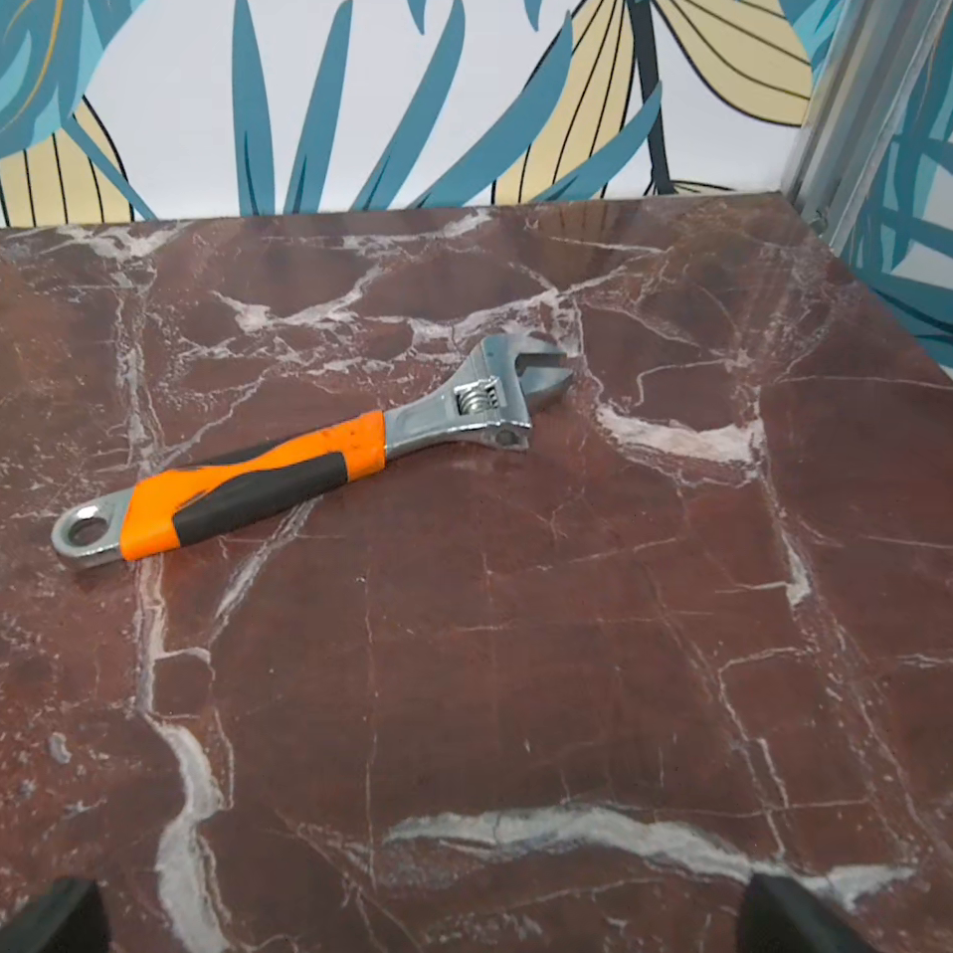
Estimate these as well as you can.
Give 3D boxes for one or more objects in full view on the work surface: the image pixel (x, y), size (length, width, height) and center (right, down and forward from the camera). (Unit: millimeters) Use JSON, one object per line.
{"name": "orange adjustable wrench", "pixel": [491, 399], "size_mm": [203, 44, 15], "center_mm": [-47, -5, 247]}

